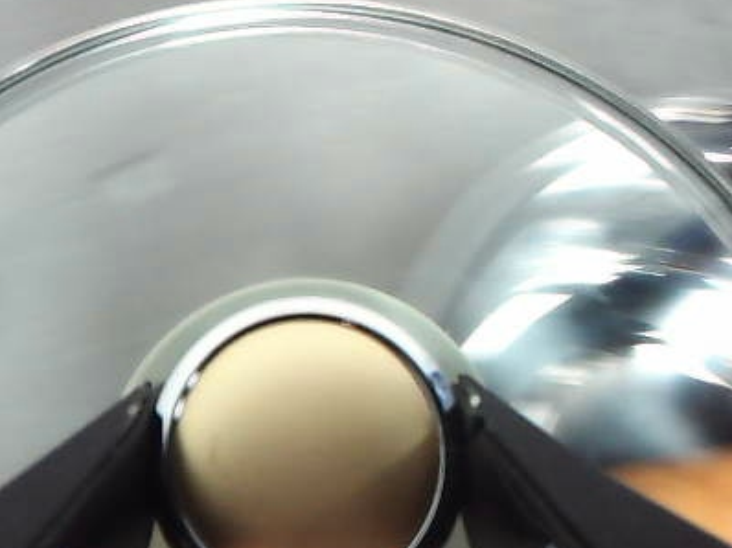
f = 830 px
[INFO] pixel of the lid: (166, 182)
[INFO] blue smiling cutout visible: NO.
[INFO] the spot at (188, 50) camera depth: 19cm.
[INFO] the spot at (124, 260) distance from lens: 19cm.
